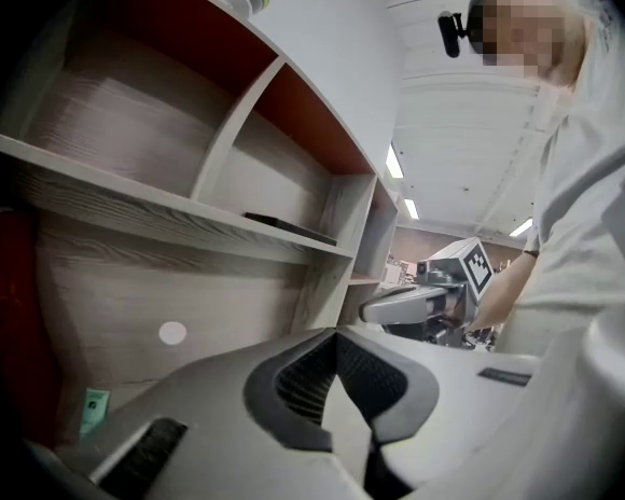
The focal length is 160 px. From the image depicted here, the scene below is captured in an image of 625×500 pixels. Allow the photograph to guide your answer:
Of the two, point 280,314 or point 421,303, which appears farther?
point 280,314

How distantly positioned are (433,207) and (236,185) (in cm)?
454.4

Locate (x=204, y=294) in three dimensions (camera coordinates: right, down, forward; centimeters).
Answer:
(-19.4, 7.9, 25.9)

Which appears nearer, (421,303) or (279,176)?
(421,303)

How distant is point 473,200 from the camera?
2350mm

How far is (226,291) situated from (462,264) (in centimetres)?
37.5

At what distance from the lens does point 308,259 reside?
0.429m

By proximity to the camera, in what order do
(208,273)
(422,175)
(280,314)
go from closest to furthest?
(208,273) → (280,314) → (422,175)

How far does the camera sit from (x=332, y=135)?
0.267 metres

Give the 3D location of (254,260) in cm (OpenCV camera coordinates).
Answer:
(-11.8, 2.1, 32.4)

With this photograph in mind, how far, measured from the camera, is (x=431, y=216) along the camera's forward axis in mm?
3905

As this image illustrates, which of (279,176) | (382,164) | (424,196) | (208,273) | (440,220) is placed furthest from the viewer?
(440,220)

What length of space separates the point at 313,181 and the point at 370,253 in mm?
352

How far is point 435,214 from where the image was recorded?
12.286 feet

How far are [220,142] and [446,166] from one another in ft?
10.146

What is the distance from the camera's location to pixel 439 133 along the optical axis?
1.426m

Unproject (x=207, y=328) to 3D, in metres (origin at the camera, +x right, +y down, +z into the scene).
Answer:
(-0.205, 0.150, 0.271)

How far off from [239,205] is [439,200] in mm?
4175

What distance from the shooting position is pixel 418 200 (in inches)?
134.84

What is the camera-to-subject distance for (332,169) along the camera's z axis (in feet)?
1.333

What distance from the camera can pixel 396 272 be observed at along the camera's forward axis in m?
2.594

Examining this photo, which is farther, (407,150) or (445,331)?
(407,150)

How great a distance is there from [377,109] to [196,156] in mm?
722
